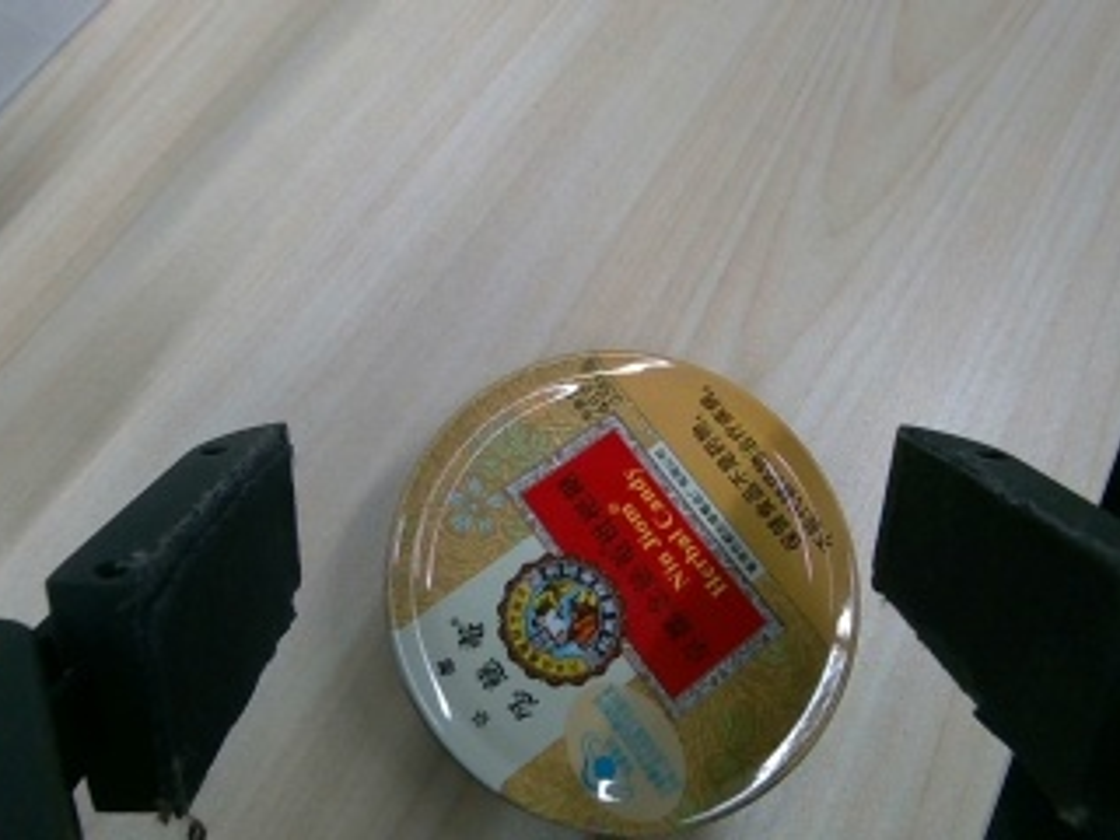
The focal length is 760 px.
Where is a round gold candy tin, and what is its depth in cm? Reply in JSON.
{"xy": [621, 565], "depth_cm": 11.1}
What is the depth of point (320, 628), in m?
0.130
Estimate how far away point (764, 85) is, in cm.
16.9
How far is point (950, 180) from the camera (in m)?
0.165
